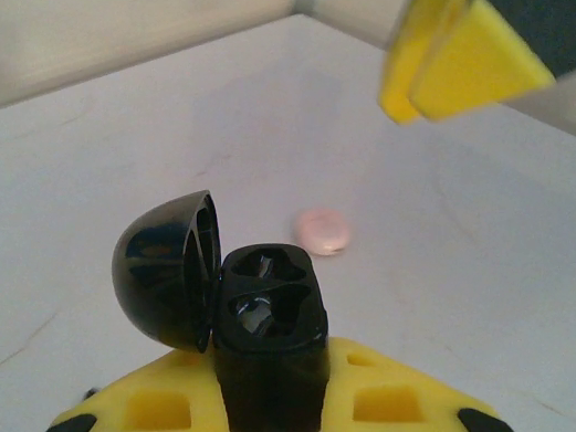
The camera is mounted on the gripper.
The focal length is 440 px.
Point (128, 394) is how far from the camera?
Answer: Point (128, 394) sits about 0.068 metres away.
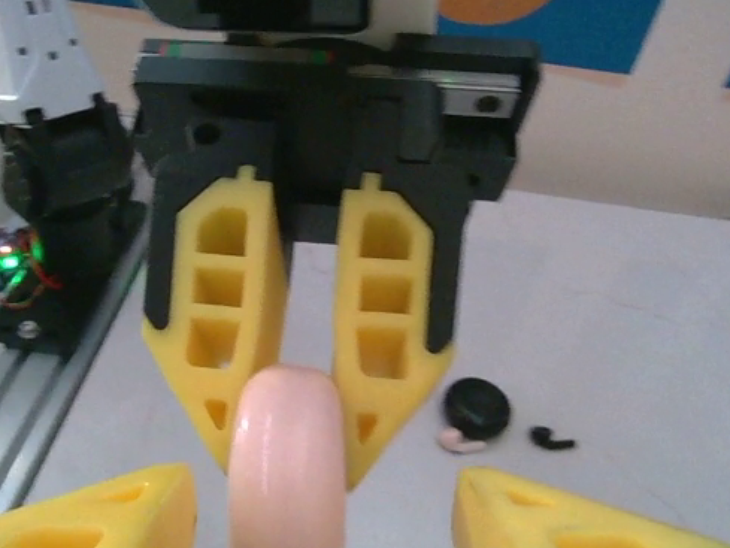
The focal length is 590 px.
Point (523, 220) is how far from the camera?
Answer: Point (523, 220) sits about 0.666 metres away.
